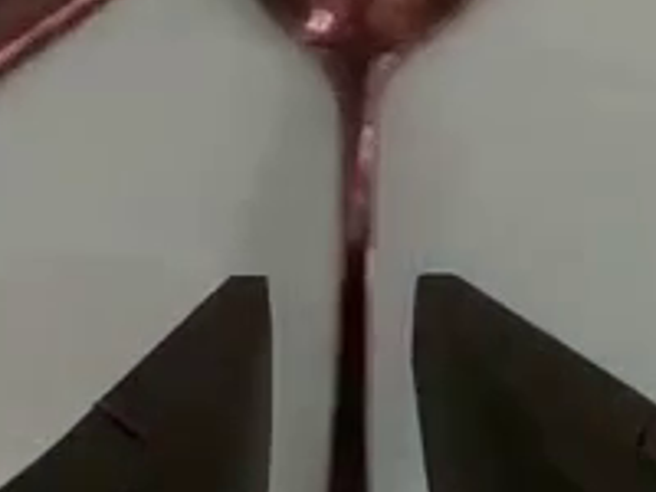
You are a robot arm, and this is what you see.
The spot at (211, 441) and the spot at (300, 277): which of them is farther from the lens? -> The spot at (300, 277).
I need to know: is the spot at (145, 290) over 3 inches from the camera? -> Yes.
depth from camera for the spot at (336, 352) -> 5.4 inches.
